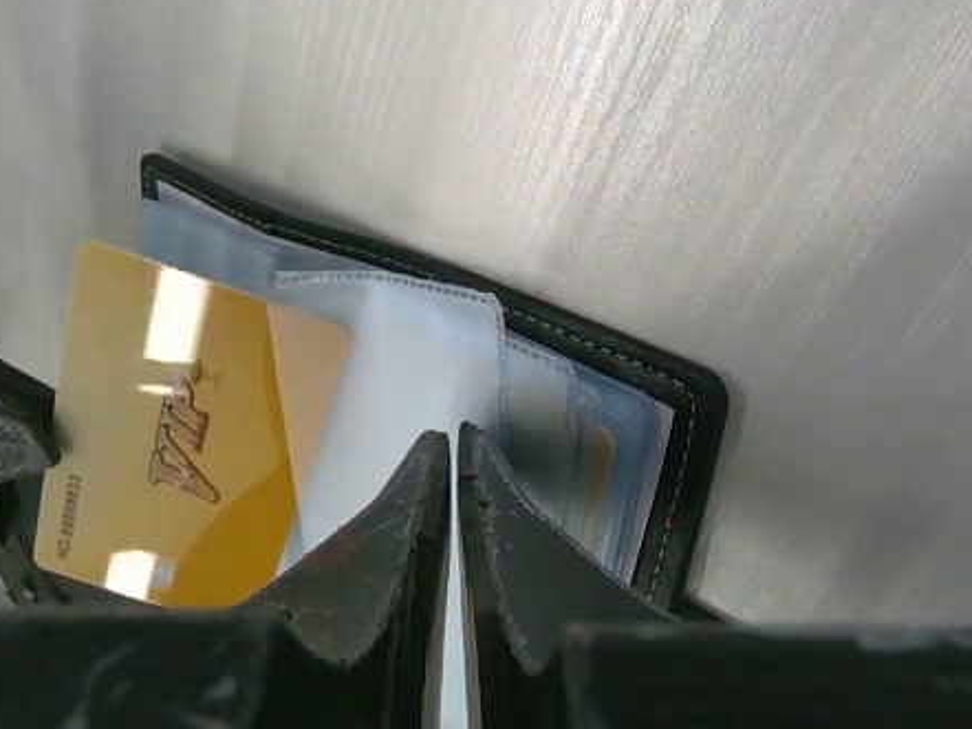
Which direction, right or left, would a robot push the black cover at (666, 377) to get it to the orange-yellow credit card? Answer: Left
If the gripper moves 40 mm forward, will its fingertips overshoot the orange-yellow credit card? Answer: Yes
